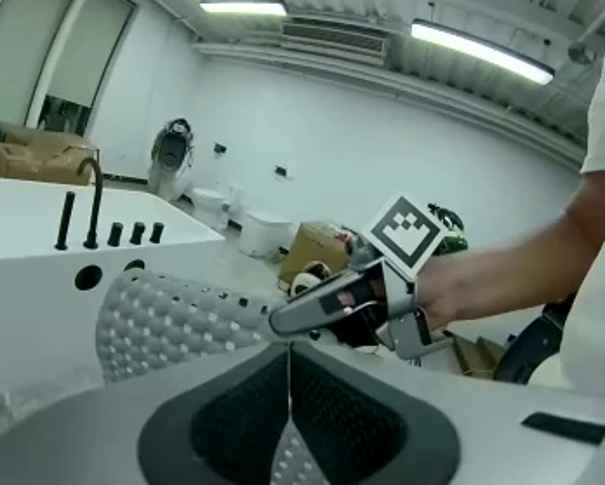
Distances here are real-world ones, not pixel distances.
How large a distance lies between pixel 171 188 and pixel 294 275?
222.8cm

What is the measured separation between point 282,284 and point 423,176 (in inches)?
81.02

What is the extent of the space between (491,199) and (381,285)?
10.824ft

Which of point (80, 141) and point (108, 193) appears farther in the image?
point (80, 141)

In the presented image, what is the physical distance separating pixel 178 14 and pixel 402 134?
3.569 metres

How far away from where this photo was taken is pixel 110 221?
1.029 meters

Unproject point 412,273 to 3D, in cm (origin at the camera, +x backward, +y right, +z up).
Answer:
(-22.7, 9.8, -2.9)

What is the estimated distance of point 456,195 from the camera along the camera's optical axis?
2836mm

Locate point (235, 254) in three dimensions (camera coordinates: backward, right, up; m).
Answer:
(-2.843, -0.737, -0.140)

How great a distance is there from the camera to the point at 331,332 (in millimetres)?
267

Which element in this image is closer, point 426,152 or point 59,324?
point 59,324

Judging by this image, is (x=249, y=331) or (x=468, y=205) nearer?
(x=249, y=331)

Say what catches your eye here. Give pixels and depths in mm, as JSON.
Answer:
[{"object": "mat", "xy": [167, 320], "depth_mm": 285}]

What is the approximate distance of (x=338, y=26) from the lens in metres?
2.316

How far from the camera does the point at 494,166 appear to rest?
8.717ft

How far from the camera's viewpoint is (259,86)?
11.478 ft

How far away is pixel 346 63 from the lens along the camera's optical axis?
2694 millimetres

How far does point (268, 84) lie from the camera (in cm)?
345.6
